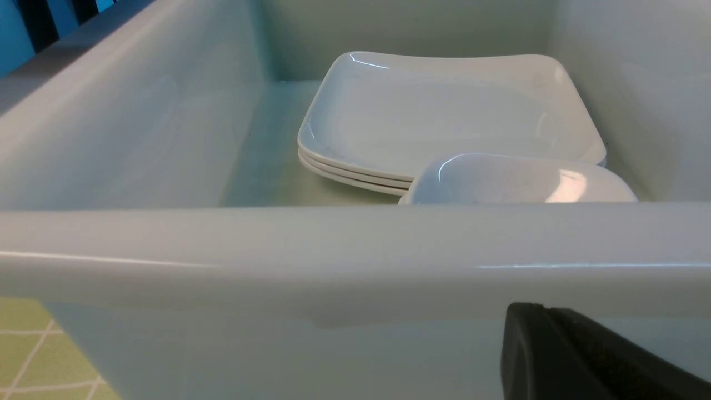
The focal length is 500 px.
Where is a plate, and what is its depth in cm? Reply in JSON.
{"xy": [403, 110], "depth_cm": 46.3}
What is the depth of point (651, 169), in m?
0.382
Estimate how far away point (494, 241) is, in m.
0.126
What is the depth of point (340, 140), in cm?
41.8
